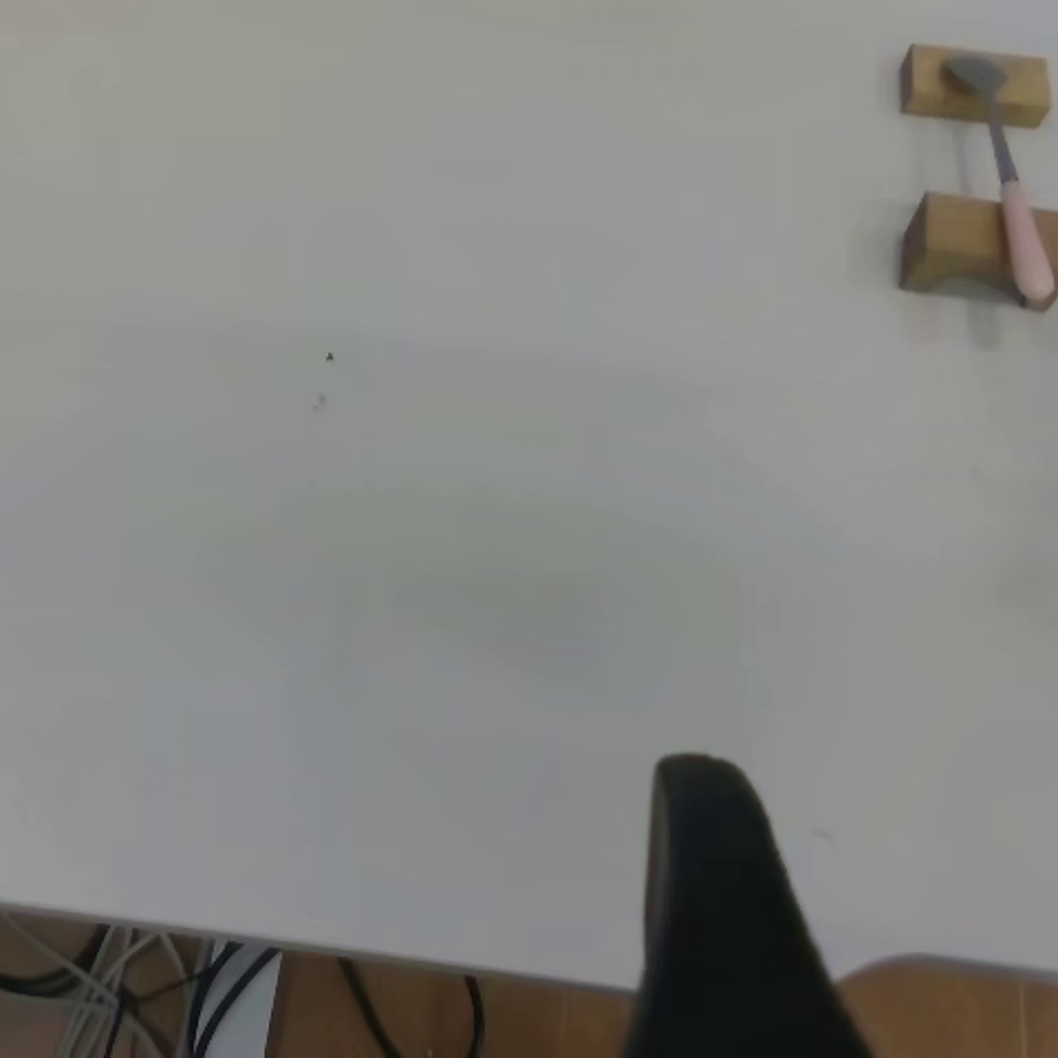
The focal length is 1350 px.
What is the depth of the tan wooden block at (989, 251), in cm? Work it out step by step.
True size ≈ 3.3 cm
Opposite edges: (984, 284), (997, 203)
Size in the image = √((997 - 984)² + (284 - 203)²) = 82 px
Depth = focal length × true size / size in the image = 1350 × 3.3 / 82 = 54.3 cm
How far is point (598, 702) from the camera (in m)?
0.50
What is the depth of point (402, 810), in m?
0.48
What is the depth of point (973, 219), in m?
0.56
